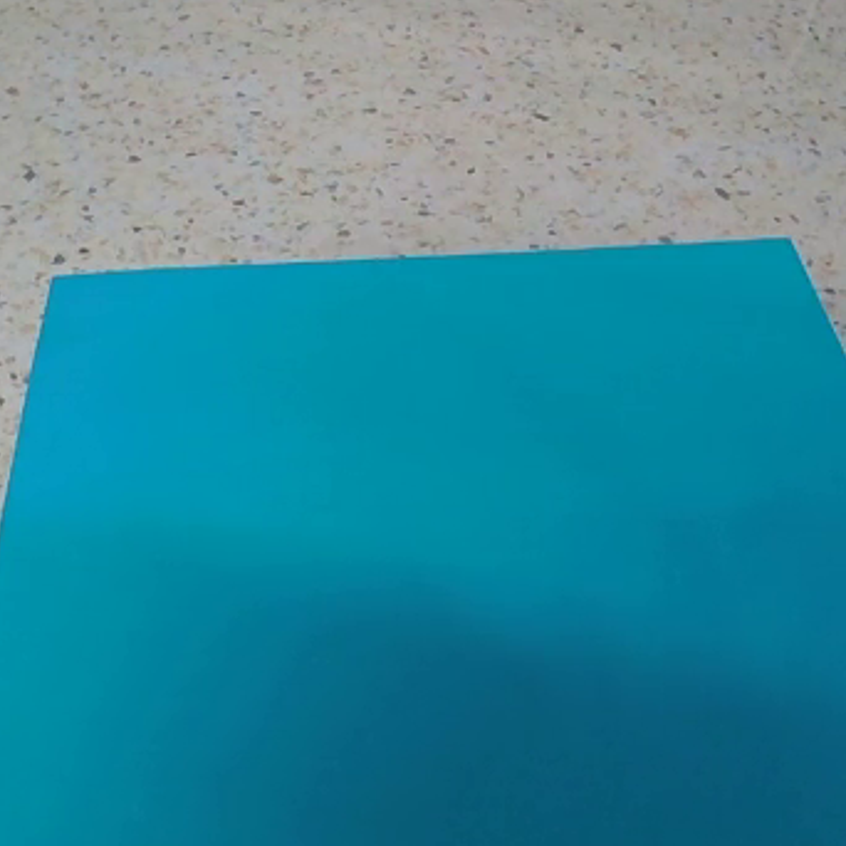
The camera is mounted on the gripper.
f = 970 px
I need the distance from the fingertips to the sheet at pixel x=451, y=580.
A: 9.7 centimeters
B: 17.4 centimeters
A
